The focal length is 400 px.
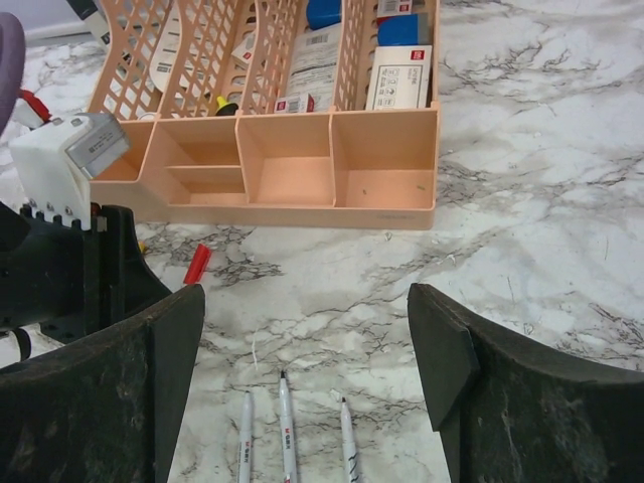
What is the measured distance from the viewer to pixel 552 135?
0.363 meters

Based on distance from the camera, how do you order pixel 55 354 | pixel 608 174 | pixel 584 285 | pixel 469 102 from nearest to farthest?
pixel 55 354 → pixel 584 285 → pixel 608 174 → pixel 469 102

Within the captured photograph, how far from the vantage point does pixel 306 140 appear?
0.351 m

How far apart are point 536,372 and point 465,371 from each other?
0.091 ft

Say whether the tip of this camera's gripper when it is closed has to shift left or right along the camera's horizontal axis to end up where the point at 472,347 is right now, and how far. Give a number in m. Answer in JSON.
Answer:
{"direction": "right", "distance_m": 0.040}

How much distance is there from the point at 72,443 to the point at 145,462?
0.112ft

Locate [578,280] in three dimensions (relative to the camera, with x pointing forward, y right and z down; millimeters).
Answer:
(316, 204, 30)

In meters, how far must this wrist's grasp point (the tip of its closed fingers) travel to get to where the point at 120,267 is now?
0.176

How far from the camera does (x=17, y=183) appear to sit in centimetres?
48.4

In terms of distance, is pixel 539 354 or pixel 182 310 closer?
pixel 539 354

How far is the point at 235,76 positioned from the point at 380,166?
0.712 ft

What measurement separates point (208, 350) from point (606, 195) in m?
0.373

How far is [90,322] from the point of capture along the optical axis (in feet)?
0.834

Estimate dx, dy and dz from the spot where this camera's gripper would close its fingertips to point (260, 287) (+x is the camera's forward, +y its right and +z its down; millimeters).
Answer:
(221, -53, 23)

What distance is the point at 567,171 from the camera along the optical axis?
34.8 cm

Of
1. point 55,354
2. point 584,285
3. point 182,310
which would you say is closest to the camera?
point 55,354

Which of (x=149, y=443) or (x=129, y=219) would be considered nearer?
(x=149, y=443)

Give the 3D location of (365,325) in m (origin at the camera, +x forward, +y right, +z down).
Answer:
(0.338, 0.036, 0.070)

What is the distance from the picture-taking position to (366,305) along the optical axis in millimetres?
344

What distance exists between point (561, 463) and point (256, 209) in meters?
0.319

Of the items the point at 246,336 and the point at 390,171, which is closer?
the point at 246,336

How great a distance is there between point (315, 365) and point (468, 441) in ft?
0.833

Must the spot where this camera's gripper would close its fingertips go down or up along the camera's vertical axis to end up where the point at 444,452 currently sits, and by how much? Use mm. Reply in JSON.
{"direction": "down", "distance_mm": 40}

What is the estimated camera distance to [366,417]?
12.32 inches

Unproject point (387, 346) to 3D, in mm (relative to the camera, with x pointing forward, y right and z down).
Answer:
(328, 53, 86)

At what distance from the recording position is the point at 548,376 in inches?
2.40

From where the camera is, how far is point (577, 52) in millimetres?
387
